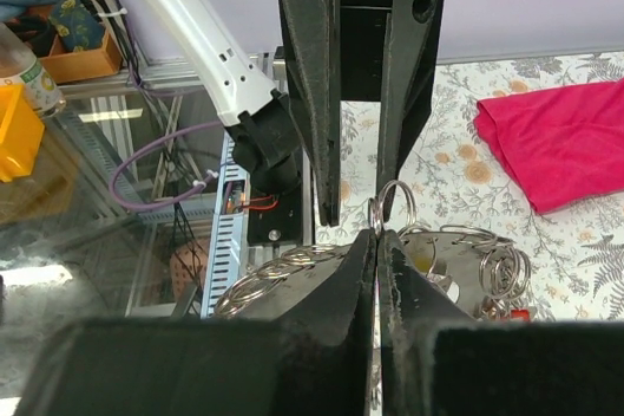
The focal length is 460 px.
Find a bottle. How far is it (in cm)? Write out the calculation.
Location: (21, 67)
Edges: (10, 84), (38, 60)
Apparent span = sqrt((38 - 10)^2 + (84 - 60)^2) = 37 px
Real span ≈ 5.1 cm
Depth = focal length * real span / apparent span = 460 * 5.1 / 37 = 63.4 cm
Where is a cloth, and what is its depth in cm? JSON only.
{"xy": [570, 144], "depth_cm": 66.2}
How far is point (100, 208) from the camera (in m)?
0.624
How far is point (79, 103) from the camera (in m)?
0.756
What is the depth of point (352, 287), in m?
0.095
